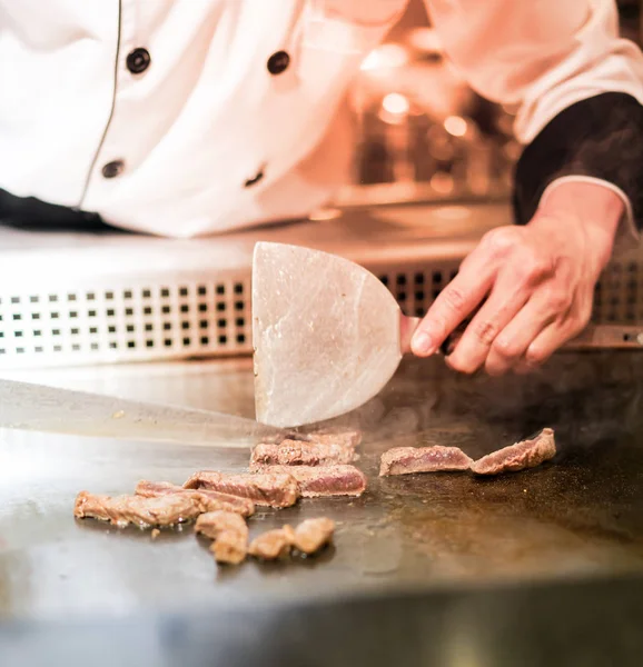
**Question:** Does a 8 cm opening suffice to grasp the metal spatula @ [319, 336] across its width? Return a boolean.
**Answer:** false

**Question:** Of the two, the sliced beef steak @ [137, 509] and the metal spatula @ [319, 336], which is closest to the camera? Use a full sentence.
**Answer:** In the depth comparison of the sliced beef steak @ [137, 509] and the metal spatula @ [319, 336], the closer one is the sliced beef steak.

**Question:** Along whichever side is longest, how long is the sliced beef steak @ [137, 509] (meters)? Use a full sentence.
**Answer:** Taking its longest dimension, the sliced beef steak @ [137, 509] measures about 0.065 m.

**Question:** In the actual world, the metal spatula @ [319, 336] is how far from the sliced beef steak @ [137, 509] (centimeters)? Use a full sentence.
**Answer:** A string stretched from the metal spatula @ [319, 336] to the sliced beef steak @ [137, 509] would measure 16.6 cm.

